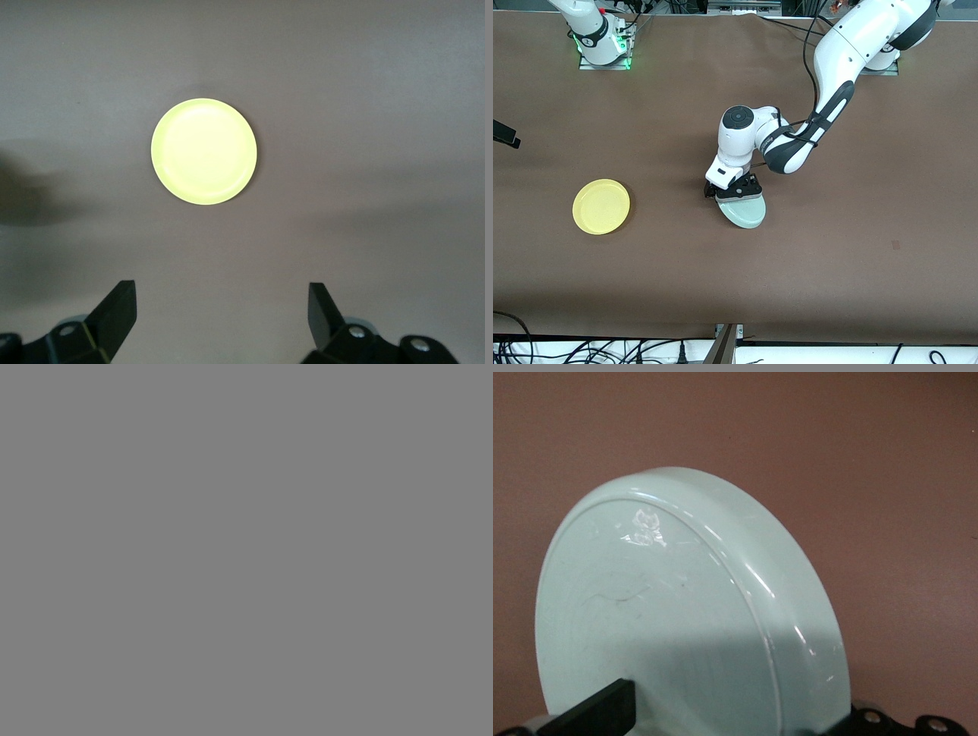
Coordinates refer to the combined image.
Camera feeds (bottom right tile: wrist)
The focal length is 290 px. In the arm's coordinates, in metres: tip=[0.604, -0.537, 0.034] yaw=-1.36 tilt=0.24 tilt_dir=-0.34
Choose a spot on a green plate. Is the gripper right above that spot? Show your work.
Green plate: at (683, 614)
Where the gripper would land: (719, 668)
Gap right in the picture: about -0.017 m
Gap up in the picture: about 0.034 m
Picture right, in the arm's axes = (cos(yaw), sin(yaw)) = (cos(-1.36), sin(-1.36)) = (0.209, -0.978)
Picture up, in the arm's axes = (-sin(yaw), cos(yaw)) = (0.978, 0.209)
Move = gap right * picture right + gap up * picture up = -0.017 * (0.209, -0.978) + 0.034 * (0.978, 0.209) = (0.030, 0.024) m
New position = tip + move = (0.604, -0.537) + (0.030, 0.024) = (0.634, -0.513) m
Distance to move = sqrt(0.030^2 + 0.024^2) = 0.038 m
Lined up (within 0.02 m)? 0.038 >= 0.02, so no
